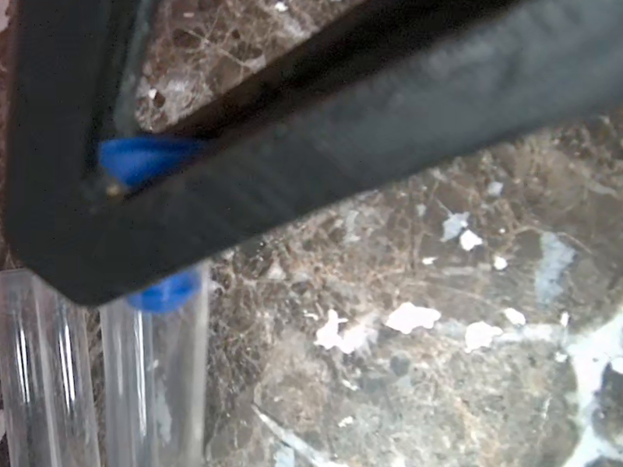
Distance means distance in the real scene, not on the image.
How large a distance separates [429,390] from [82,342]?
111mm

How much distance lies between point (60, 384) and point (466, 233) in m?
0.137

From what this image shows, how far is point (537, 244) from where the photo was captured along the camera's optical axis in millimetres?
190

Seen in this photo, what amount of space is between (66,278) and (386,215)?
13.5cm

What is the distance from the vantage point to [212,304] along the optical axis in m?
0.170

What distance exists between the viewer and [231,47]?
180mm

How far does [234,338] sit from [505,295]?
0.083 metres

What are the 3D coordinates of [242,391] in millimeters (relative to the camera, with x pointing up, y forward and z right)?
(-48, 169, -23)

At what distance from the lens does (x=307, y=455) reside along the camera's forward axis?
6.72 inches

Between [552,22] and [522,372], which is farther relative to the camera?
[522,372]

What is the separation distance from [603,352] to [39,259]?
17.7cm

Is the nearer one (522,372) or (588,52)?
(588,52)

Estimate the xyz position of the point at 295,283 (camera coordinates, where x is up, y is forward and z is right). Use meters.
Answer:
(-0.015, 0.175, -0.007)

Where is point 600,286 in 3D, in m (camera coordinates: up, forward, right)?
(-0.016, 0.191, 0.080)

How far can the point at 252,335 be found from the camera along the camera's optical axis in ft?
0.562

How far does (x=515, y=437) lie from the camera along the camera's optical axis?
0.599 ft

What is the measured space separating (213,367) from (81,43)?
13.6 centimetres

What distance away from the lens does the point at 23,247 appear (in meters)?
0.056

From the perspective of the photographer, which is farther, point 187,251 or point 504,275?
point 504,275

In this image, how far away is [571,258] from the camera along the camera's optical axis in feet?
0.626

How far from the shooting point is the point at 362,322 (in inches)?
7.01
